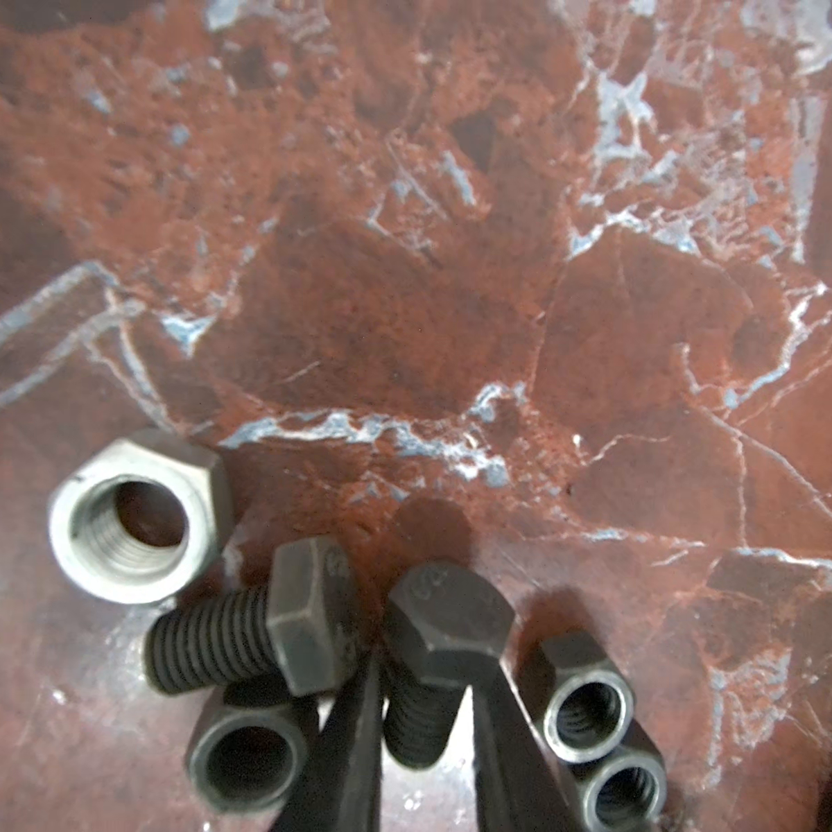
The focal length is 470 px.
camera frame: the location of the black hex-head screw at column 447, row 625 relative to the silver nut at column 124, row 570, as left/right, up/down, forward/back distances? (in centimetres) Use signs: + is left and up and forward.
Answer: (-5.3, -1.0, 0.3)
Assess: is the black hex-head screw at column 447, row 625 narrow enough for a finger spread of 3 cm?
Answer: Yes
